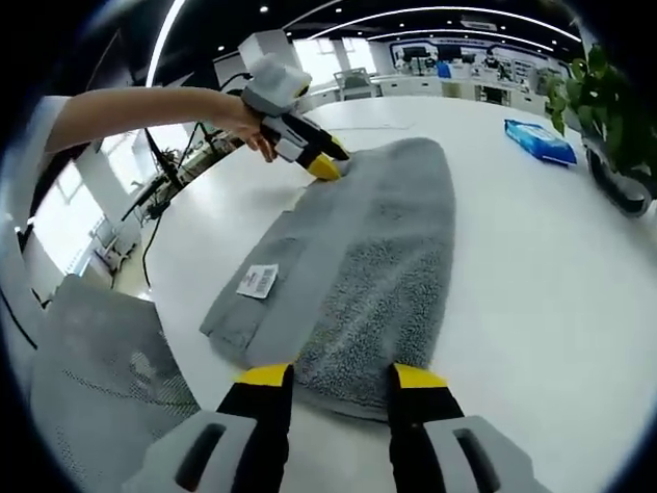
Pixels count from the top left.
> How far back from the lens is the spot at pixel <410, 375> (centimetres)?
8.2 cm
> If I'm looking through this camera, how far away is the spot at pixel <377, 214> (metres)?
0.192 m
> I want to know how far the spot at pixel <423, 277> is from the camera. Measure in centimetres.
12.6 cm
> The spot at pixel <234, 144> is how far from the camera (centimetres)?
193.0 cm
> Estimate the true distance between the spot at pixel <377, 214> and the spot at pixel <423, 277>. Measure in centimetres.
8.2 cm
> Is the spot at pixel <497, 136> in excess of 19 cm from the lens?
yes
